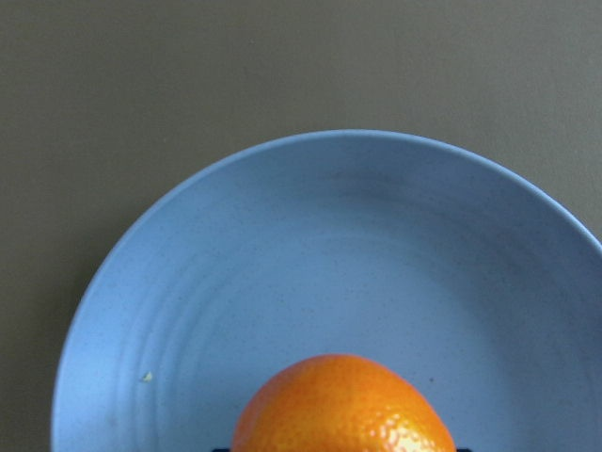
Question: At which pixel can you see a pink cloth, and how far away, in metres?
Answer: I don't see a pink cloth.

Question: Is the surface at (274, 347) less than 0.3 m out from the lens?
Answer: Yes.

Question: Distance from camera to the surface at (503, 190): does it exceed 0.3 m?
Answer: No.

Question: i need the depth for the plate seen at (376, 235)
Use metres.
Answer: Approximately 0.18 m.

